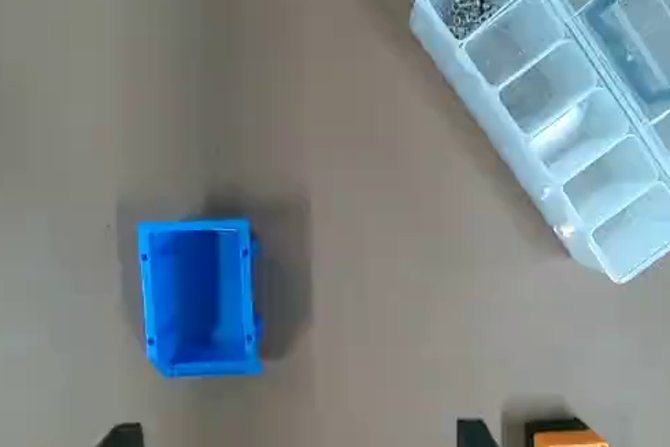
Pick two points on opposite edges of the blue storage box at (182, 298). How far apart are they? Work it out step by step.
Physical size ≈ 11.2 cm
Edges: (144, 301), (252, 295)
Size in the image = √((252 - 144)² + (301 - 295)²) = 108 px
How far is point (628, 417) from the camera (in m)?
0.639
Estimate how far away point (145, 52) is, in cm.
59.3
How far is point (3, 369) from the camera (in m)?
0.628
